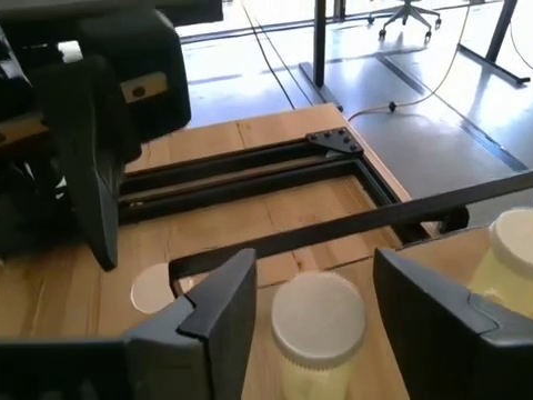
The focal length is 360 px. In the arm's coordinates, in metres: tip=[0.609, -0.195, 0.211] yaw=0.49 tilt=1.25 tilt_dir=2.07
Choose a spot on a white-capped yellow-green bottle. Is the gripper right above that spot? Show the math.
White-capped yellow-green bottle: at (312, 332)
Spot straight below the gripper: (321, 264)
Error right in the image ≈ -0.004 m
Error up in the image ≈ -0.022 m
Image right, in the arm's axes = (cos(yaw), sin(yaw)) = (cos(0.49), sin(0.49)) = (0.882, 0.471)
Image up, in the arm's axes = (-sin(yaw), cos(yaw)) = (-0.471, 0.882)
Move = error right × image right + error up × image up = -0.004 × (0.882, 0.471) + (-0.022) × (-0.471, 0.882) = (0.007, -0.021) m
New position = tip + move = (0.609, -0.195) + (0.007, -0.021) = (0.616, -0.216) m
Length of the move = √(0.007² + (-0.021)²) = 0.022 m
Lined up (within 0.02 m)? 0.022 ≥ 0.02, so no
